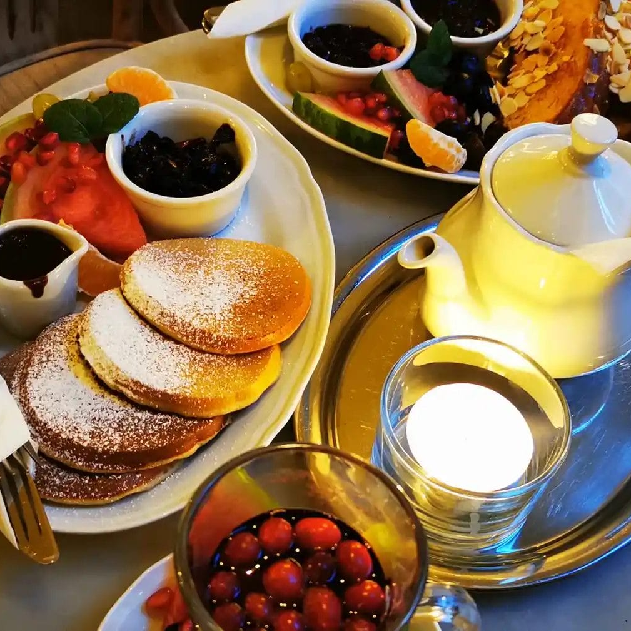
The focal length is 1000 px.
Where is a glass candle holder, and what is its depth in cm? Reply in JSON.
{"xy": [470, 439], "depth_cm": 51.5}
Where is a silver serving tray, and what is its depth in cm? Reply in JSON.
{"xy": [603, 404], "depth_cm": 57.0}
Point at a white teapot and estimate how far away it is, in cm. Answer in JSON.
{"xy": [558, 242], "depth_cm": 48.5}
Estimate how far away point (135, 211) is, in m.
0.618
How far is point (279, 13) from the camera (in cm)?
73.2
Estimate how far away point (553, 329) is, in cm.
51.8
